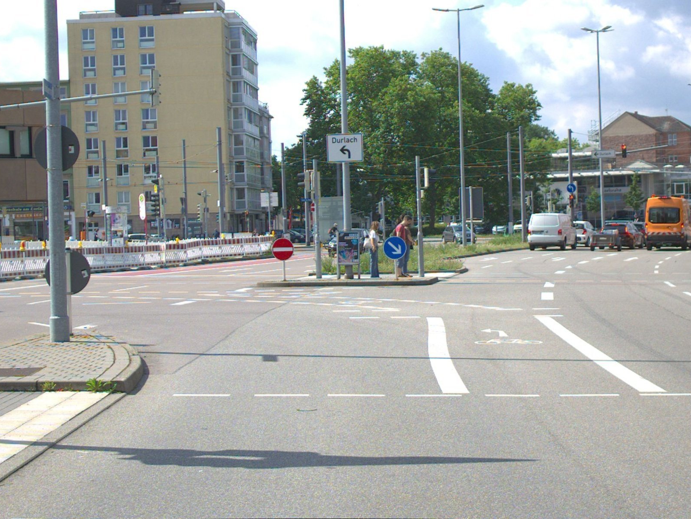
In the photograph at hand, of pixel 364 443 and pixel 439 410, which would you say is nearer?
pixel 364 443

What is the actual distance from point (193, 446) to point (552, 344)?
9589 millimetres

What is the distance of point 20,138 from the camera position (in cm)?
6270

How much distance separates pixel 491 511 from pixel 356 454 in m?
2.18

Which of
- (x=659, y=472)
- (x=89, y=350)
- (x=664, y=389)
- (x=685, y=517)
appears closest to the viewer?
(x=685, y=517)

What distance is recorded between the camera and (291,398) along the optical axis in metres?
13.6

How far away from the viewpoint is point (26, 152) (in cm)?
6286

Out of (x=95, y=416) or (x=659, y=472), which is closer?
(x=659, y=472)

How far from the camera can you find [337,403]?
1314 cm

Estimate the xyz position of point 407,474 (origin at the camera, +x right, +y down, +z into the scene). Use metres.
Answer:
(0.39, 1.34, 9.32)

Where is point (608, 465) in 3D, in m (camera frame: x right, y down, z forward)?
(1.70, 1.32, 9.61)

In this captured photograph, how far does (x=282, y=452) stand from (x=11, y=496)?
2.32 meters

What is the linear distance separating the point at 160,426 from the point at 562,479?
147 inches

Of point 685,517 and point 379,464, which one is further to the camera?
point 379,464

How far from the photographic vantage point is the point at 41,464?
968cm

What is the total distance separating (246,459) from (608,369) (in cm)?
715

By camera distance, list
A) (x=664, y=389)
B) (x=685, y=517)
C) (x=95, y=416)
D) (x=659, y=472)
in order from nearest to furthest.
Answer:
(x=685, y=517) → (x=659, y=472) → (x=95, y=416) → (x=664, y=389)

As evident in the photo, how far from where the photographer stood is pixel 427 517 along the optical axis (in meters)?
7.98

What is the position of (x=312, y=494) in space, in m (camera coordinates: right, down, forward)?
(-0.19, 1.36, 8.61)

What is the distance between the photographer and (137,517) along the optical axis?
7994 mm

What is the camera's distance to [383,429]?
11.4m

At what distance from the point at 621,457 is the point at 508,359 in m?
7.58

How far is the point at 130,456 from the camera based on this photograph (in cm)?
1012
